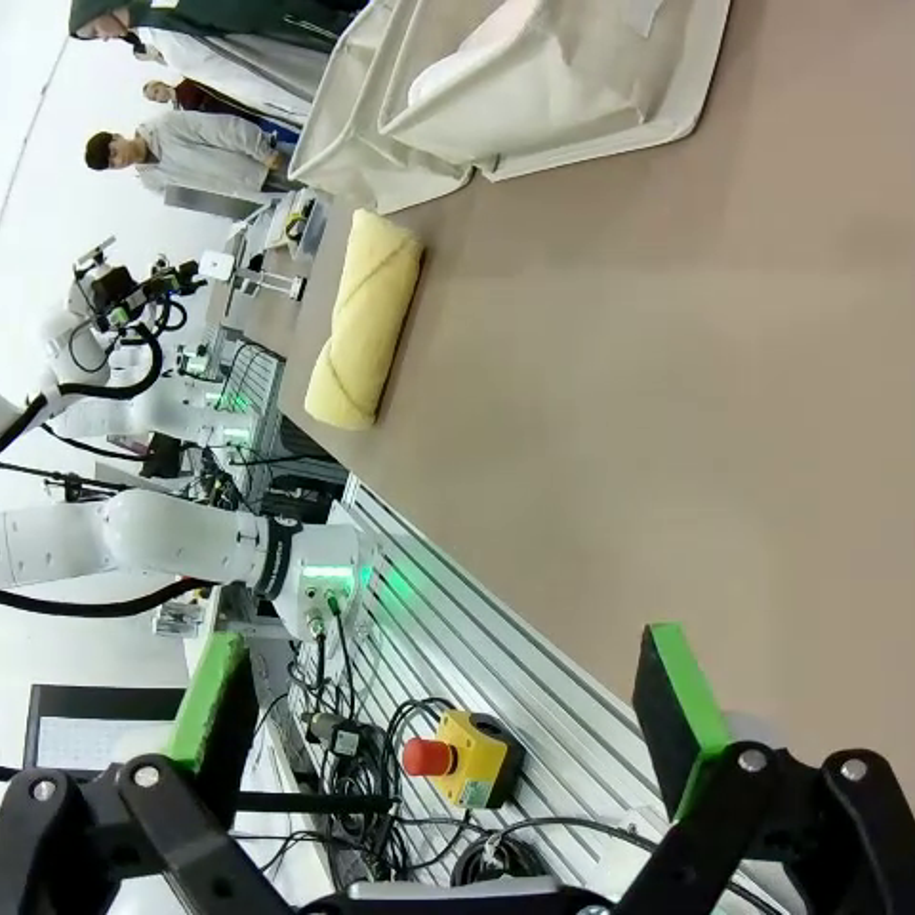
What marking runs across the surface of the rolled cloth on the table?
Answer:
Diagonal lines
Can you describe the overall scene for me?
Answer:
The camera looks sideways across a brown table in a room with several white robot arms, with a rolled cloth and fabric bins on the tabletop. Cables and a push-button box sit on a slotted metal surface beside the table, and a few people are in the background. The gripper's own fingers show at the bottom of the picture.
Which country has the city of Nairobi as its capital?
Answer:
Kenya
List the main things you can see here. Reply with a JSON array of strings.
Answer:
["rolled yellow cloth", "brown tabletop", "beige fabric bins", "white robot arms", "red and yellow push-button box", "black cables", "gripper fingers with green pads", "monitor", "people"]
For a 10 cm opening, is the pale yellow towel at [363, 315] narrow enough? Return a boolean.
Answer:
True
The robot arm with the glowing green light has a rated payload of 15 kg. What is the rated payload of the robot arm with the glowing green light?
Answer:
15 kg
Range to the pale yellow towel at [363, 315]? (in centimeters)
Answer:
68.0
